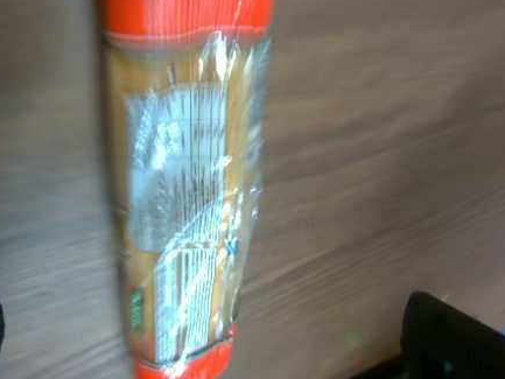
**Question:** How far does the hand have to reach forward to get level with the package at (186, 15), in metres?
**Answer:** 0.09 metres.

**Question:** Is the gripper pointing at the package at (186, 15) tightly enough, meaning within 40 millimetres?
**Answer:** No.

